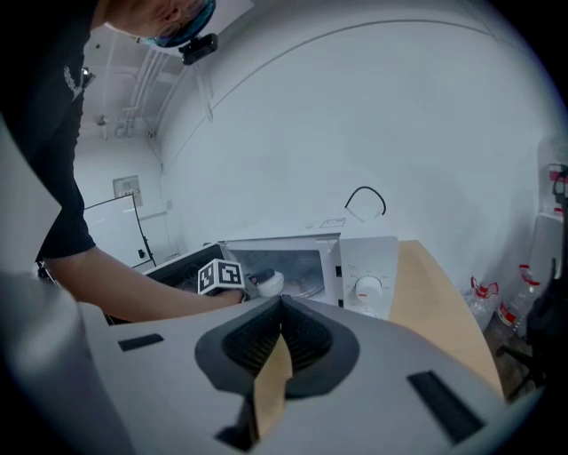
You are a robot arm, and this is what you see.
Need depth of pixel x=240, y=134 from the camera. (Unit: mm)

850 mm

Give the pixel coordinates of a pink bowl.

I can't answer that: there isn't a pink bowl in the photo.

How far off is the microwave @ x=364, y=266 from whoever took this picture in mm?

164 mm

Locate a bowl with one point.

x=269, y=283

